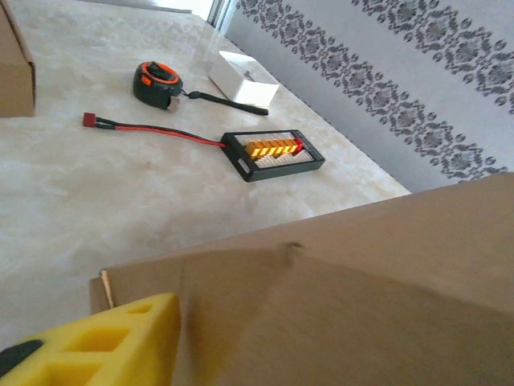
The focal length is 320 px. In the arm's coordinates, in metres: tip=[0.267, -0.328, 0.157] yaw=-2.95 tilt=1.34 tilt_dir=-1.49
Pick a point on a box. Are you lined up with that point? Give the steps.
Box: pixel (245, 82)
Going straight down, the gripper lands: below the picture
Error right in the picture ≈ 0.024 m
Error up in the picture ≈ 0.405 m
Picture right, in the arm's axes = (cos(yaw), sin(yaw)) = (cos(-2.95), sin(-2.95)) = (-0.982, -0.190)
Picture up, in the arm's axes = (-sin(yaw), cos(yaw)) = (0.190, -0.982)
Move = error right × picture right + error up × picture up = 0.024 × (-0.982, -0.190) + 0.405 × (0.190, -0.982) = (0.053, -0.402) m
Goal = tip + move = (0.267, -0.328) + (0.053, -0.402) = (0.320, -0.730) m
Length of the move = √(0.053² + (-0.402)²) = 0.405 m
Lined up (within 0.02 m)? 0.405 ≥ 0.02, so no
